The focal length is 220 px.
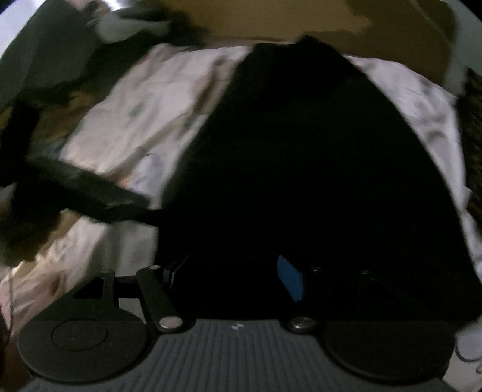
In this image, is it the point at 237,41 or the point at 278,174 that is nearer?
the point at 278,174

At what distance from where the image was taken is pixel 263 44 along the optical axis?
0.359 meters

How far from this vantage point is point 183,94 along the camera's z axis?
0.396 m

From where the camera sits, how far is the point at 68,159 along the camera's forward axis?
0.395 metres

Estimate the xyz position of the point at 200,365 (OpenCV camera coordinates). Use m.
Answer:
(-0.009, 0.037, 0.042)

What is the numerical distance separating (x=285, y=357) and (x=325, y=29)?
2.042 feet

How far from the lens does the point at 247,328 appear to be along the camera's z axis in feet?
0.177

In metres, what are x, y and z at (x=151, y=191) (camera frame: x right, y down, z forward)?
(-0.117, -0.019, 0.287)

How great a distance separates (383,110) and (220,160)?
0.241 meters

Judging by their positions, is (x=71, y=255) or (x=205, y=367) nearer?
(x=205, y=367)

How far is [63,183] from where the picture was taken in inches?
5.43

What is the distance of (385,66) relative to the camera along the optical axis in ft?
1.033

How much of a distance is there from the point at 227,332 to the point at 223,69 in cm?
48.3

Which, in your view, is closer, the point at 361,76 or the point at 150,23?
the point at 361,76

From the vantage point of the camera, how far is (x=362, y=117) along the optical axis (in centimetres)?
25.7

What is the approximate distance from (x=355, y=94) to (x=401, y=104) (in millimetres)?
92

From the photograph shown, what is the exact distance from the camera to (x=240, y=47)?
1.550 feet
